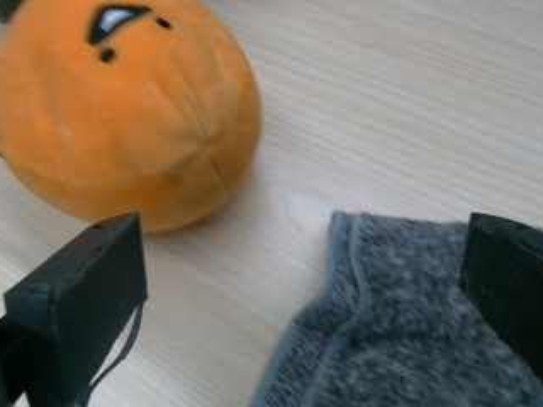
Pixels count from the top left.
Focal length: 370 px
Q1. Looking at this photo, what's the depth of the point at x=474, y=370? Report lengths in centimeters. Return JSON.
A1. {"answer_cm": 15.6}

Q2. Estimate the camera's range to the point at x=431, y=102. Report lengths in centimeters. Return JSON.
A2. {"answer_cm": 25.9}

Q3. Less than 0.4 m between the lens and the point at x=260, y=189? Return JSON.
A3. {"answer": true}

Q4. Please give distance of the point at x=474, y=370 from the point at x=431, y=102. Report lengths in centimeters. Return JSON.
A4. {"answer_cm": 17.8}

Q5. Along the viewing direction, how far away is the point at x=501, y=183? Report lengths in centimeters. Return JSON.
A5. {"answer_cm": 22.3}

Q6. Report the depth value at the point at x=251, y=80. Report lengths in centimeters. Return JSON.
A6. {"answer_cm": 17.2}

